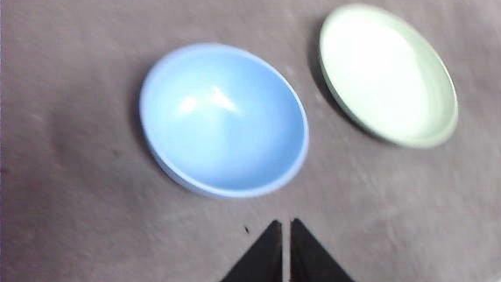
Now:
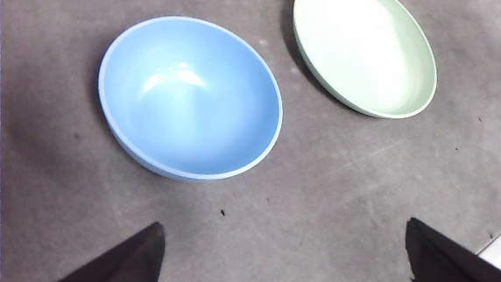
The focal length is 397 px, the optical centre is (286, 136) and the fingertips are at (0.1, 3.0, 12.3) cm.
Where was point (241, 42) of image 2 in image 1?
[272, 70]
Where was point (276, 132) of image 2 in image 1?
[300, 155]
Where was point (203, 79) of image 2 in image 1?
[235, 104]
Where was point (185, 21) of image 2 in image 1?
[221, 49]
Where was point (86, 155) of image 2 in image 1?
[122, 171]
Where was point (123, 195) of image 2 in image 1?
[154, 209]
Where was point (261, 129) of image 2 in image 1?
[287, 151]
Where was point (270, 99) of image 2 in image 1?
[296, 123]
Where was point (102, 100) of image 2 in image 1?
[143, 119]
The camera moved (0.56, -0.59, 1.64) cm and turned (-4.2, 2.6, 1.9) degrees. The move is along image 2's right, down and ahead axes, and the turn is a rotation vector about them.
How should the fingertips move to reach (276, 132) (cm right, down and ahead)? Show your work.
Match in image 1: (300, 155)
Lens distortion: small
With the camera's turn undone = (300, 155) rotated by (4.2, -2.6, -1.9) degrees = (282, 126)
Disparity in x = 282 - 276 = 6 px, too small to triangulate
Estimated depth ~ 32.1 cm
Right of the camera = (x - centre x) * depth / focal length = (276 - 286) * 32.1 / 397 = -0.8 cm
Down from the camera = (y - centre y) * depth / focal length = (132 - 136) * 32.1 / 397 = -0.3 cm
From the fingertips = (right, down, depth) - fingertips = (-0.8, -0.3, 32.1) - (0.1, 3.0, 12.3) = (-0.9, -3.3, 19.8) cm
Would the fingertips close on that exact spot? no
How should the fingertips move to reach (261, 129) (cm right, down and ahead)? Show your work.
Match in image 1: (287, 151)
Lens distortion: small
With the camera's turn undone = (287, 151) rotated by (4.2, -2.6, -1.9) degrees = (269, 122)
Disparity in x = 269 - 261 = 8 px, too small to triangulate
Estimated depth ~ 33.2 cm
Right of the camera = (x - centre x) * depth / focal length = (261 - 286) * 33.2 / 397 = -2.1 cm
Down from the camera = (y - centre y) * depth / focal length = (129 - 136) * 33.2 / 397 = -0.6 cm
From the fingertips = (right, down, depth) - fingertips = (-2.1, -0.6, 33.2) - (0.1, 3.0, 12.3) = (-2.2, -3.6, 20.9) cm
Would the fingertips close on that exact spot? no
